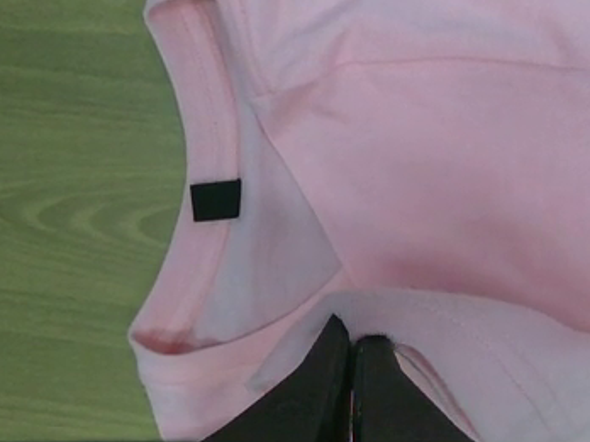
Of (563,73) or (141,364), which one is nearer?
(563,73)

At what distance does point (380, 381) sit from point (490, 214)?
18.1cm

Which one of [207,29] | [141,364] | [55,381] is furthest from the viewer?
[55,381]

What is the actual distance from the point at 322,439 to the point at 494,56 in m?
0.21

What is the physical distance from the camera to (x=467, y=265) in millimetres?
271

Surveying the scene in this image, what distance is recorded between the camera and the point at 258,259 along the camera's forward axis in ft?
0.94

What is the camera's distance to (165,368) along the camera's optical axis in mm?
292

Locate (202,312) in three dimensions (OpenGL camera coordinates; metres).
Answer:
(-0.039, -0.040, -0.296)

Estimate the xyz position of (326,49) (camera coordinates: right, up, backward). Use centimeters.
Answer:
(1.2, 6.5, -25.6)

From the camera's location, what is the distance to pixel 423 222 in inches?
10.68

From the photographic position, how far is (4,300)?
0.32m

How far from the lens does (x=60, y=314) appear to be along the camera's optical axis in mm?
313

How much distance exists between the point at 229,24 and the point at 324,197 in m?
0.08

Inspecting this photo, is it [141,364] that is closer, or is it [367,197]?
[367,197]

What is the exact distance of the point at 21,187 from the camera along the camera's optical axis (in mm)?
305

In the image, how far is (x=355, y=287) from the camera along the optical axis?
0.28m

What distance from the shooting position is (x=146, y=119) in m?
0.29

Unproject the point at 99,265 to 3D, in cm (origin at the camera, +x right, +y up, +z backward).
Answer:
(-8.5, -2.0, -30.5)

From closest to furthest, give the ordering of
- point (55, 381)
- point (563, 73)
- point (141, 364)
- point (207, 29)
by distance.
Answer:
point (563, 73)
point (207, 29)
point (141, 364)
point (55, 381)

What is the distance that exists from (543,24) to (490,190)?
0.221 ft

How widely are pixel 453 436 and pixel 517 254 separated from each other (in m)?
0.20

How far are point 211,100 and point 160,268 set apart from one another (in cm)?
7.7
